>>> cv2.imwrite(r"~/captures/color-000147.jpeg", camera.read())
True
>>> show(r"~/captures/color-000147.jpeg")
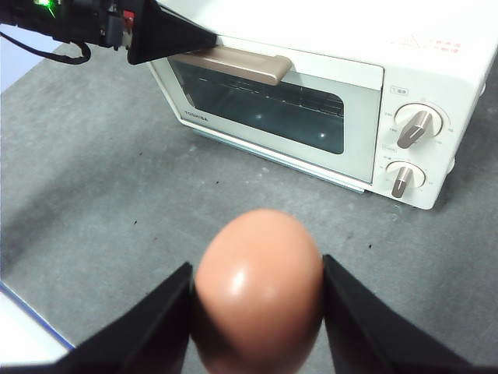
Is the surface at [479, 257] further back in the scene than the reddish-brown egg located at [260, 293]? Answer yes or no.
yes
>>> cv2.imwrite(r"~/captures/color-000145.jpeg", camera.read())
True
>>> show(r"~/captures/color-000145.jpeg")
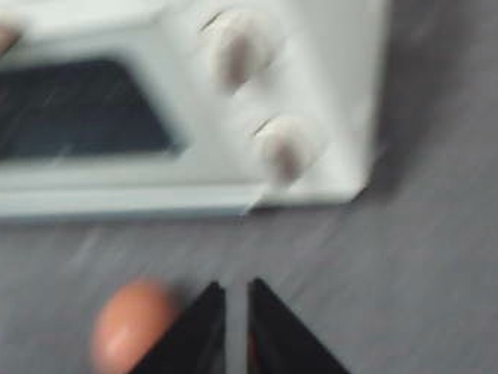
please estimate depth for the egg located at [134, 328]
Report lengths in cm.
38.4 cm
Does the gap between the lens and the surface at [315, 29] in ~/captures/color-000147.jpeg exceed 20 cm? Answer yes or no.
yes
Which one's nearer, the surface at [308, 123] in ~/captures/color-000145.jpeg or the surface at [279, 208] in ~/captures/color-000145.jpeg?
the surface at [308, 123] in ~/captures/color-000145.jpeg
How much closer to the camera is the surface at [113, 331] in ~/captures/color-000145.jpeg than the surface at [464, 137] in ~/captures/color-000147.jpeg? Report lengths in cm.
6.4 cm
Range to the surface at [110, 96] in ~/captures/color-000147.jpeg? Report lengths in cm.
65.3 cm
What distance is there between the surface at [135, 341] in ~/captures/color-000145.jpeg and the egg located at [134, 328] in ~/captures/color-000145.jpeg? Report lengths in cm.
0.7 cm
